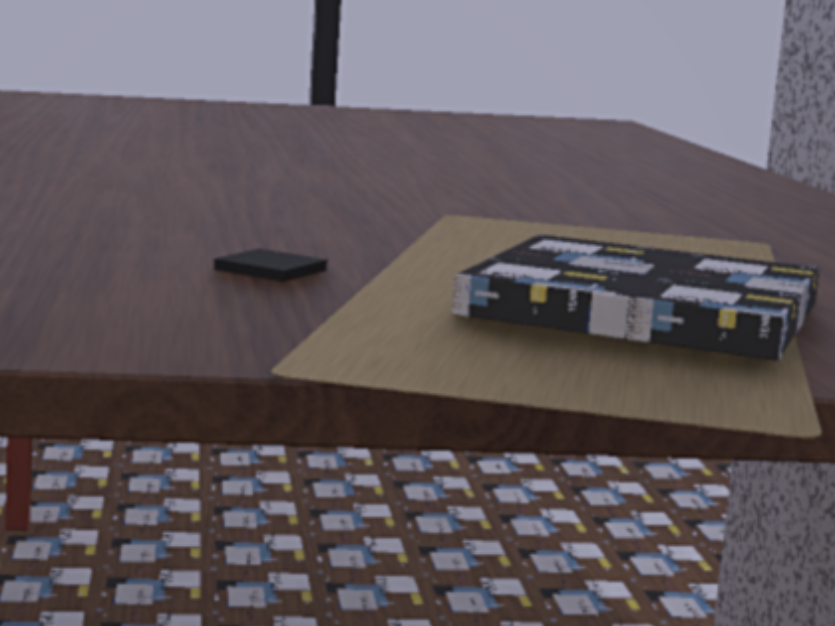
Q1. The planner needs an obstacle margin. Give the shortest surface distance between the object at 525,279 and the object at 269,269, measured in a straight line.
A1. 99 mm

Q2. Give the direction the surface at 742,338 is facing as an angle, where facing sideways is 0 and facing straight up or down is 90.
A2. 0°

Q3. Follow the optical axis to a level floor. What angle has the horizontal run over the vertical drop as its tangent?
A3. 78°

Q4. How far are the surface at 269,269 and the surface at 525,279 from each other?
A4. 150 mm

